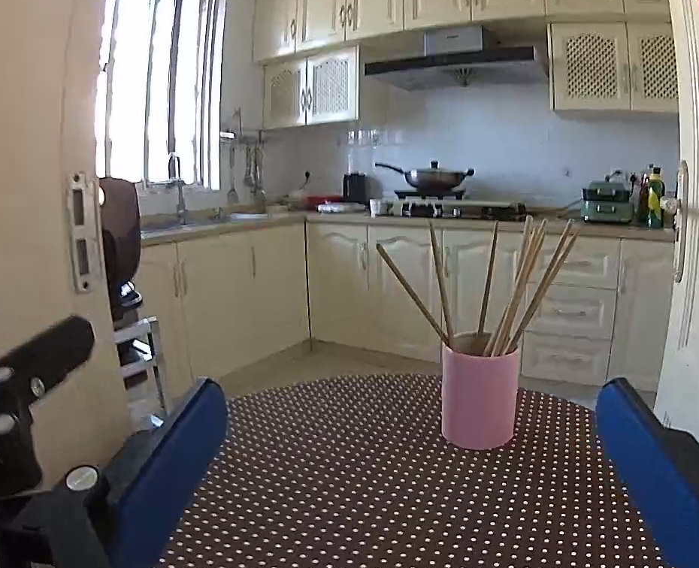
[INFO] farther target (the point at [110, 394], the point at [379, 309]): The point at [379, 309]
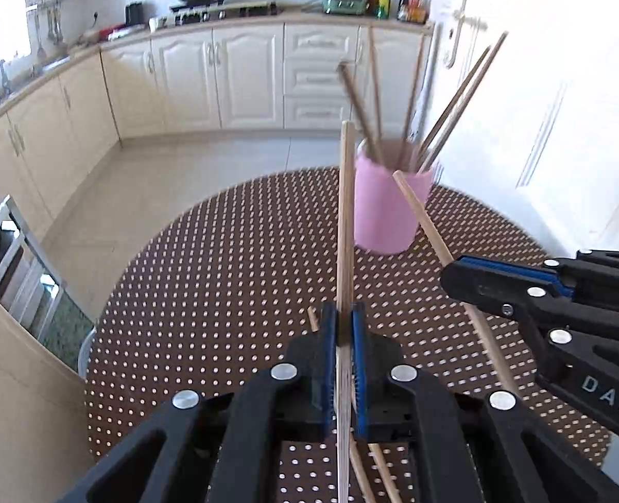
[INFO] farther target (the point at [383, 422], the point at [291, 145]): The point at [291, 145]
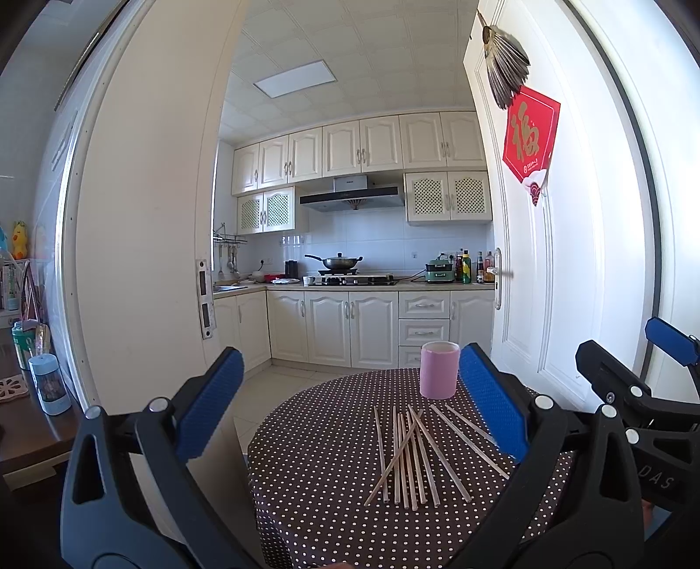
[INFO] farther target (the point at [335, 107], the point at [540, 224]): The point at [335, 107]
